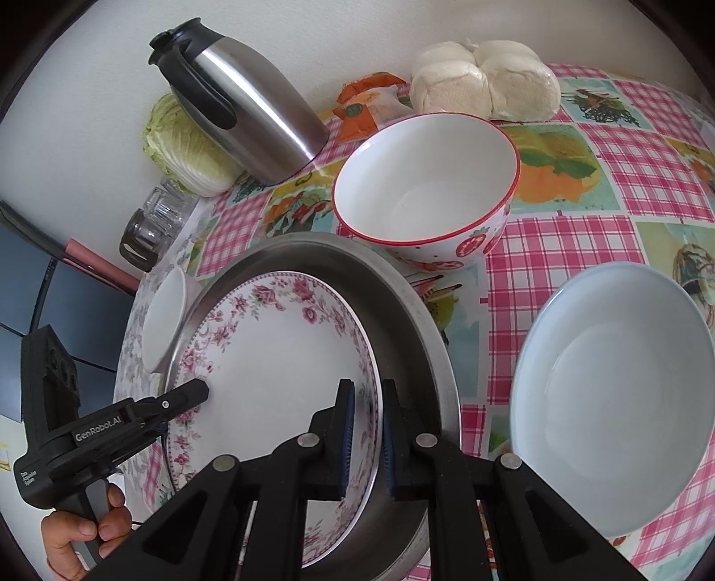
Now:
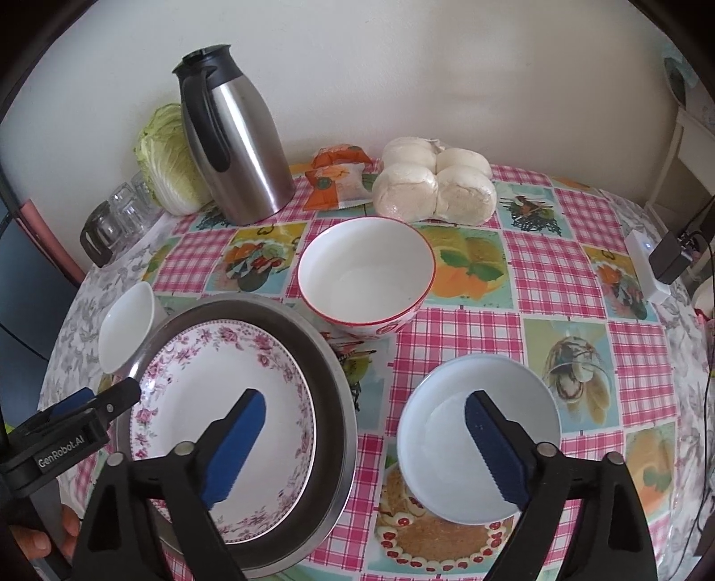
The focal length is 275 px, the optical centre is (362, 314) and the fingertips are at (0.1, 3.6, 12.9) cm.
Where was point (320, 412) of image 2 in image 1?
[395, 371]
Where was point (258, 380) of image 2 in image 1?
[309, 343]
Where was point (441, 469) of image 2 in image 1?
[575, 454]
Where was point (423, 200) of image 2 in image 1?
[474, 96]
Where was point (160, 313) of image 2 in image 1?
[197, 295]
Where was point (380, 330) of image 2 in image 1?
[461, 248]
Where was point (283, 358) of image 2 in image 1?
[329, 300]
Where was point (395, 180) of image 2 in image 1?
[433, 79]
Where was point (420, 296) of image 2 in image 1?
[507, 190]
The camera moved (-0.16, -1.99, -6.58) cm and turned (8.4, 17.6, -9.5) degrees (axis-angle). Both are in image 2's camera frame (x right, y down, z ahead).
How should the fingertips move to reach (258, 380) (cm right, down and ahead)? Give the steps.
Same point in image 1: (309, 343)
Lens distortion: too large to triangulate
Estimated depth ≈ 21.3 cm
Right of the camera ≈ -8.7 cm
Down from the camera ≈ 5.5 cm
Offset = (right, down, depth) - fingertips = (-8.7, 5.5, 21.3) - (0.1, 3.6, 12.9) = (-8.8, 1.9, 8.4) cm
If I closed now, would that point be between the fingertips? no
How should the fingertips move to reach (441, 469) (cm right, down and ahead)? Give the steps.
Same point in image 1: (575, 454)
Lens distortion: too large to triangulate
Estimated depth ≈ 16.7 cm
Right of the camera ≈ 5.6 cm
Down from the camera ≈ 10.9 cm
Offset = (right, down, depth) - fingertips = (5.6, 10.9, 16.7) - (0.1, 3.6, 12.9) = (5.5, 7.3, 3.8) cm
If I closed now, would that point be between the fingertips? no
